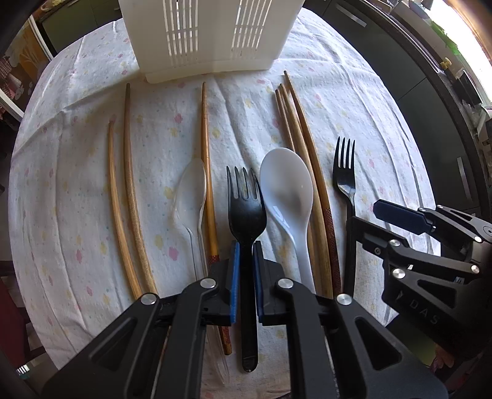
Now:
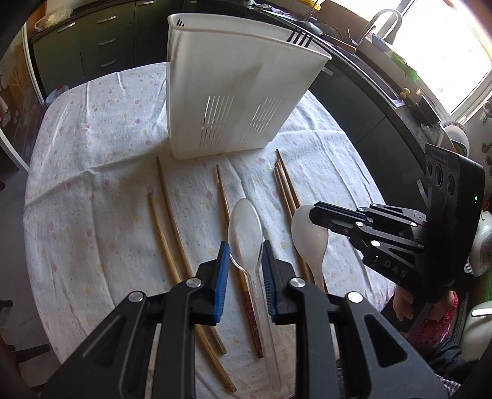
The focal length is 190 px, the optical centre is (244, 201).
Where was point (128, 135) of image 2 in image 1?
[107, 70]
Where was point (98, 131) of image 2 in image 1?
[81, 73]
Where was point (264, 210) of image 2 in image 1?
[256, 141]
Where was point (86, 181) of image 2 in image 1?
[59, 122]
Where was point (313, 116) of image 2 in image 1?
[339, 52]
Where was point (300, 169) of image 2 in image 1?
[317, 99]
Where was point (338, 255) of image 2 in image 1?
hidden
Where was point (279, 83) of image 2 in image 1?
out of view
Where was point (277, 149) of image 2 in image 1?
[285, 72]
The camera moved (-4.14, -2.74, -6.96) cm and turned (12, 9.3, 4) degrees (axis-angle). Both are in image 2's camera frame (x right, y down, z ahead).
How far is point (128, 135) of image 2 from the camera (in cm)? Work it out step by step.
Same point in image 1: (107, 70)
Lens distortion: too large to triangulate
Depth ~ 20.7 cm
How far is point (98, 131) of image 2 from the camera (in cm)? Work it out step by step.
Same point in image 1: (81, 73)
Lens distortion: too large to triangulate
Depth ~ 19.6 cm
